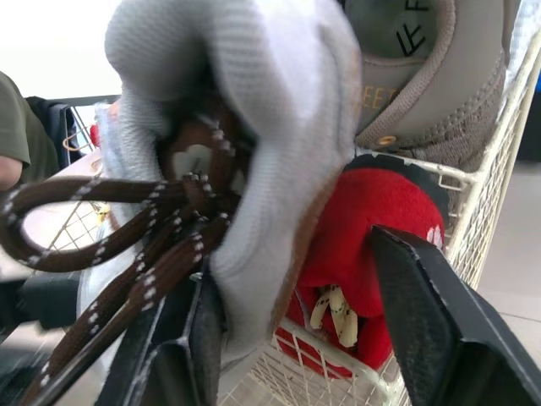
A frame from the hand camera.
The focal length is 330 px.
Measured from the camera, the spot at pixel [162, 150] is 8.0 cm away.
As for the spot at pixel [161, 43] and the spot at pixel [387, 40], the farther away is the spot at pixel [387, 40].
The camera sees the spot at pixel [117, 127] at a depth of 7.7 cm.
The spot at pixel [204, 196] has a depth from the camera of 7.4 cm.
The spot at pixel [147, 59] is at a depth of 6.2 cm.
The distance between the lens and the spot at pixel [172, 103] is 7.4 cm.
